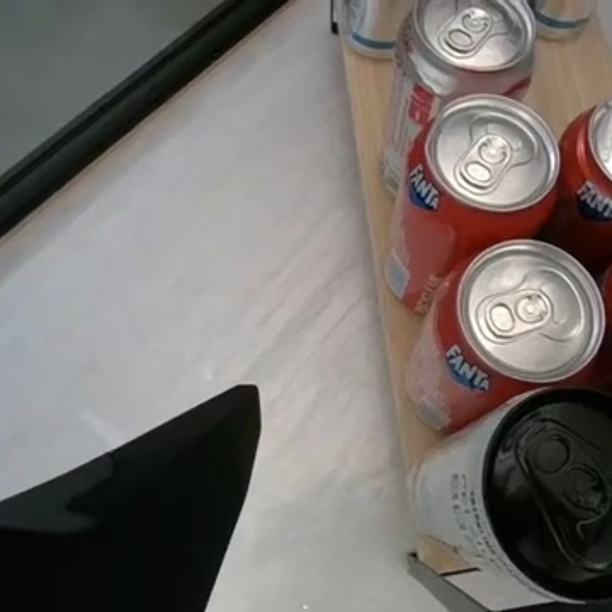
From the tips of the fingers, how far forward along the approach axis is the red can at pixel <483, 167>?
~12.4 centimetres.
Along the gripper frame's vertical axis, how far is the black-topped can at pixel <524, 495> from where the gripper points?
Down: 3.9 centimetres.
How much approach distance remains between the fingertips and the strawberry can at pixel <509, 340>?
~8.2 centimetres.
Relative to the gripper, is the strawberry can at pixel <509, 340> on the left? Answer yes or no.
No.
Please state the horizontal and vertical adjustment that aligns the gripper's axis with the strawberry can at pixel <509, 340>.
Right: 3.3 centimetres / down: 2.0 centimetres.
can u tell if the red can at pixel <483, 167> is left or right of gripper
Right.
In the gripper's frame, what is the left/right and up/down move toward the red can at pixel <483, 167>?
Right: 2.8 centimetres / up: 3.5 centimetres.
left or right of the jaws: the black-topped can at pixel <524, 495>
Right.
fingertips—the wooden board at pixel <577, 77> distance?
~36.0 centimetres.
